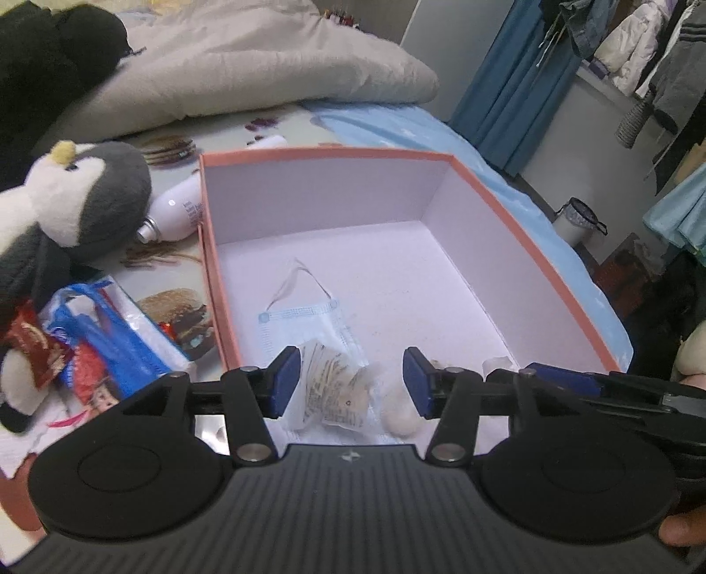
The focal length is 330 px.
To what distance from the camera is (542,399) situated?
0.081 m

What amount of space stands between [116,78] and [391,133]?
1.708ft

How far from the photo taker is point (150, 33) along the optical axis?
498mm

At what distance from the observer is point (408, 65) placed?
2.429 ft

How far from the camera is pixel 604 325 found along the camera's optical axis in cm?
48.5

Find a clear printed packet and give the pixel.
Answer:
(338,389)

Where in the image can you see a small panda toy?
[18,384]

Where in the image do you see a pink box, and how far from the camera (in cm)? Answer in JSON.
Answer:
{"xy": [525, 247], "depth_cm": 32.6}

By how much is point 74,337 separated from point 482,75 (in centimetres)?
241.7

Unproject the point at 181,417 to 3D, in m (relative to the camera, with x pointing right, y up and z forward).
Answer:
(-0.044, -0.036, 0.071)

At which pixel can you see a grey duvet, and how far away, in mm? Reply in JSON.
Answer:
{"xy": [247, 66], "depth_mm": 444}

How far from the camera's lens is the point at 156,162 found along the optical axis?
401mm

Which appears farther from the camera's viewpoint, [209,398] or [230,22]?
[230,22]

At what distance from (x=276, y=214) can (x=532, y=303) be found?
11.86 inches

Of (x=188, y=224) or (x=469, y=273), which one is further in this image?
(x=469, y=273)

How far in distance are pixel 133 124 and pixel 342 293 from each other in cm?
40.3

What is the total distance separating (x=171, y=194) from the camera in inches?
12.23

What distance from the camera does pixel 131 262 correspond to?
304 mm

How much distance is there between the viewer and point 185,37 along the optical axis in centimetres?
49.8

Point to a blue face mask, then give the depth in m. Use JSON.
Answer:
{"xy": [305, 322], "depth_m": 0.322}

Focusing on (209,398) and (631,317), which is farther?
(631,317)

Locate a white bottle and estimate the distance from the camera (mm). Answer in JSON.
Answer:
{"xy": [177, 212], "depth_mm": 309}

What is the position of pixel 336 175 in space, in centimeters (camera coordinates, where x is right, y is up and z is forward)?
(-1.7, 11.1, 34.9)
